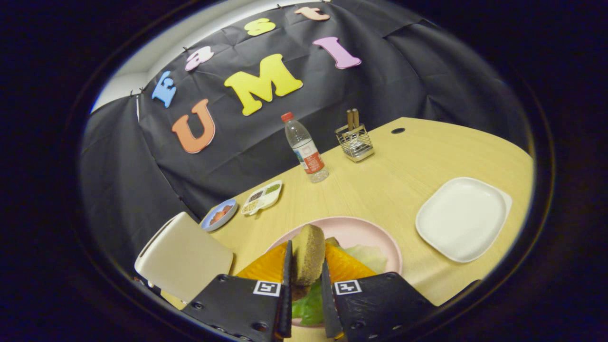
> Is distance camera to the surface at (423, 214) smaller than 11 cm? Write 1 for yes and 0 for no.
0
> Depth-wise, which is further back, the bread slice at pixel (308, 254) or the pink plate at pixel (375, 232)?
pink plate
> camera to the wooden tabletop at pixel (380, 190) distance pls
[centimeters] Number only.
28.6
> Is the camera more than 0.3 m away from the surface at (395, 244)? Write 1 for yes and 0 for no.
0
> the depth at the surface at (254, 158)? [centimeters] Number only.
79.5
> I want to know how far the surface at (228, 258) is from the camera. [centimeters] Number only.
24.3
